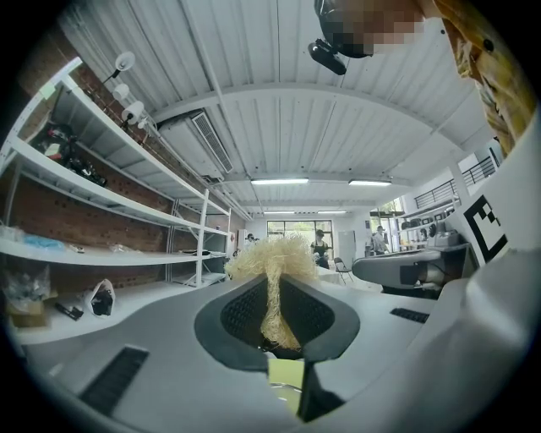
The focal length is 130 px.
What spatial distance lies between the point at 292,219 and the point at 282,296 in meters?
5.449

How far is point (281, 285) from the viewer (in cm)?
10.1

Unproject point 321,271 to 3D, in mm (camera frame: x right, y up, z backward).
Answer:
(829, -961, -1893)

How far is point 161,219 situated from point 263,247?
153.5 centimetres

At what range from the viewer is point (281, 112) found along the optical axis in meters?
1.530

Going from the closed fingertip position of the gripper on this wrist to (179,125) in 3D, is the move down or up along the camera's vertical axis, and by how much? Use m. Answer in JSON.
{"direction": "up", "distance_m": 1.161}

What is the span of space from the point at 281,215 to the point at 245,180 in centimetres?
294.0

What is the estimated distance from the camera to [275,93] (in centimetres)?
109.4

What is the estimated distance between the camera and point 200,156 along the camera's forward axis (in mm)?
1866

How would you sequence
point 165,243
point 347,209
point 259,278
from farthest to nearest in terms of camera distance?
point 347,209 > point 165,243 > point 259,278

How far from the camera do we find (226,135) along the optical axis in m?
1.928

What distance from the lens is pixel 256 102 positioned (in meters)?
1.388

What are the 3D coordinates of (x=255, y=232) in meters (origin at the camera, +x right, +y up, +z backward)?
(-0.659, -0.869, -5.499)

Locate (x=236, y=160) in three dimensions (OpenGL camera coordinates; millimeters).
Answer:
(-745, 1125, -2594)

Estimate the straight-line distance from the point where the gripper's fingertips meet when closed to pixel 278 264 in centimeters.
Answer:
0.6

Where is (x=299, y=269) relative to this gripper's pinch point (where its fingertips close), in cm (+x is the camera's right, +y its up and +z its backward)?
(1.9, 0.0, -0.3)

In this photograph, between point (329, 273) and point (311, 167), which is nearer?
point (329, 273)

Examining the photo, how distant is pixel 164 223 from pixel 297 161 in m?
2.703

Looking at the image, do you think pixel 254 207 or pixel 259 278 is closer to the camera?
pixel 259 278

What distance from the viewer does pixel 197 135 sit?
153.0cm

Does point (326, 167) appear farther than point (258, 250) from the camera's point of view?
Yes

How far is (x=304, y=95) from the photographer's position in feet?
3.658

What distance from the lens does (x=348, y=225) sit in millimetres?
5263

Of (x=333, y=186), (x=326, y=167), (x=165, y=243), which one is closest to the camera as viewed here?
(x=165, y=243)

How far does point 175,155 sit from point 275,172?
2.150 m

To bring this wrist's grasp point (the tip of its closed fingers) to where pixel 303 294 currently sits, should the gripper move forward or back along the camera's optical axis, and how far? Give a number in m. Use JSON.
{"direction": "back", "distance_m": 0.036}

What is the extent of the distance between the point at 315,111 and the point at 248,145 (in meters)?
1.277
